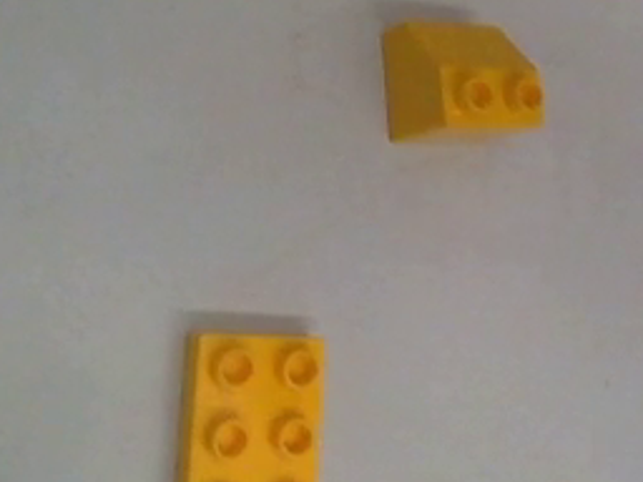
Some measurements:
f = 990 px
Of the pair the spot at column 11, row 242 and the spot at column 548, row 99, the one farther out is the spot at column 548, row 99.
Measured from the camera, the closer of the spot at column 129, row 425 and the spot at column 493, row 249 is the spot at column 129, row 425.
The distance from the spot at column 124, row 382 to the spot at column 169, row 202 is 1.7 inches.
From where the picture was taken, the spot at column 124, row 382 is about 9.3 inches away.
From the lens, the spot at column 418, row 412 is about 10.6 inches away.
